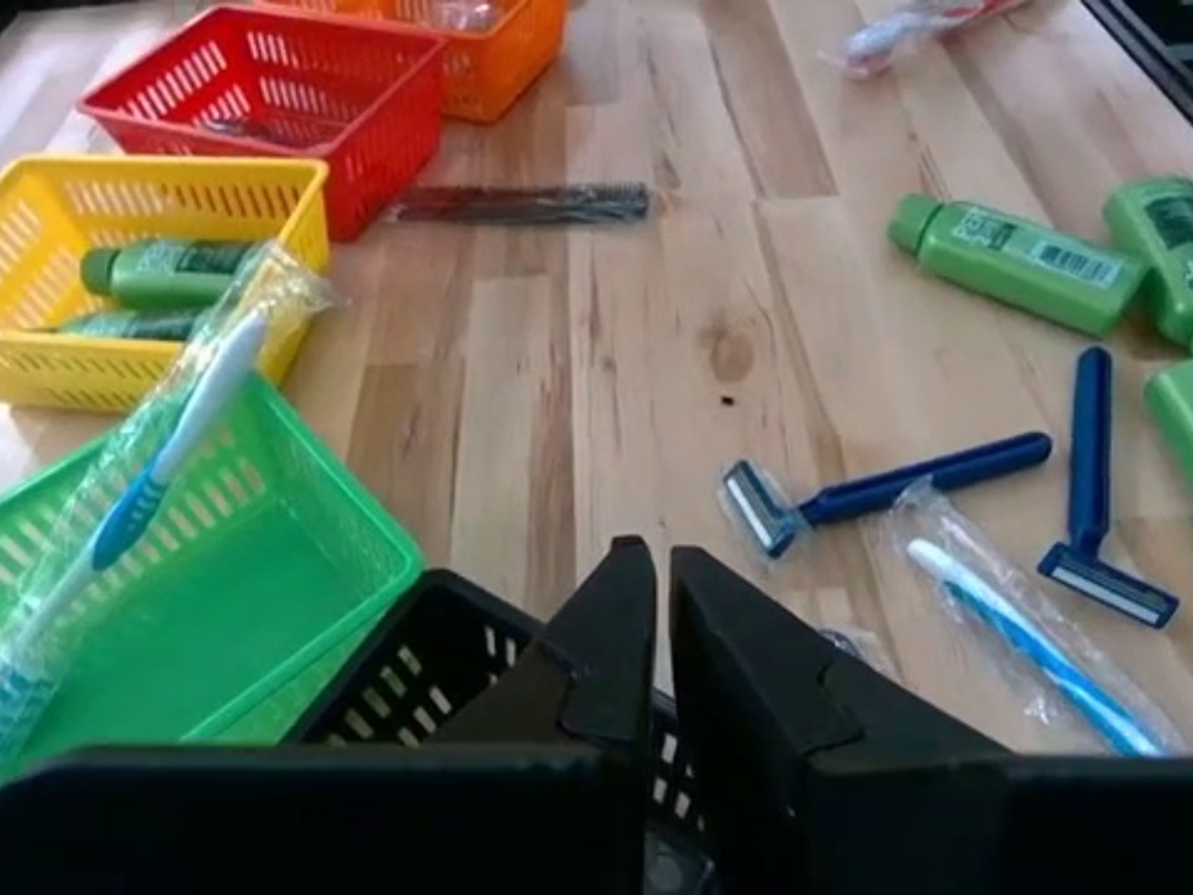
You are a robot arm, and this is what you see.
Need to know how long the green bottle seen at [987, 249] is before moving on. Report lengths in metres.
approx. 0.098 metres
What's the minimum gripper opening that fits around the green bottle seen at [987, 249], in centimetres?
approx. 3.4 centimetres
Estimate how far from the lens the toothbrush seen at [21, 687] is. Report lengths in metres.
approx. 0.244 metres
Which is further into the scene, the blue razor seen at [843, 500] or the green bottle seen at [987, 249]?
the green bottle
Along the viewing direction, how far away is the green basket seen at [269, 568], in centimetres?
approx. 28.7 centimetres
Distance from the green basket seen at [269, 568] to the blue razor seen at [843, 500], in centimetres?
approx. 20.4 centimetres
